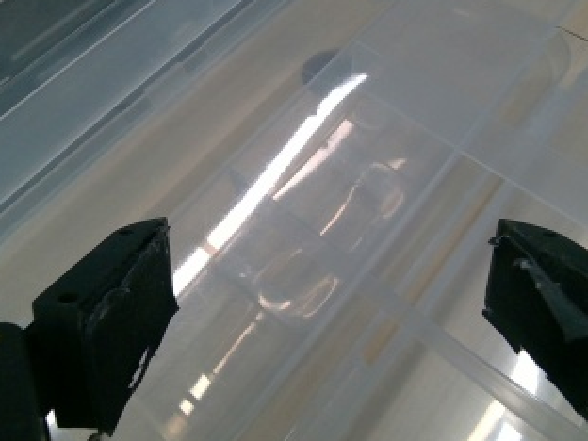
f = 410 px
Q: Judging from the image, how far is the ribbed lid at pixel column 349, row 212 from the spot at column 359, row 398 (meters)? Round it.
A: 0.12 meters
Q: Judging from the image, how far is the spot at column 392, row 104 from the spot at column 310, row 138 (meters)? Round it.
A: 0.08 meters
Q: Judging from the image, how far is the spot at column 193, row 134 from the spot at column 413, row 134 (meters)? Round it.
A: 0.17 meters
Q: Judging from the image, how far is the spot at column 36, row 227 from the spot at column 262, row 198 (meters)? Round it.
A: 0.17 meters
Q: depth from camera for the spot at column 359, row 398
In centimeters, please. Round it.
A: 25 centimeters
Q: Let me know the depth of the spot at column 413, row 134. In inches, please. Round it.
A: 13 inches
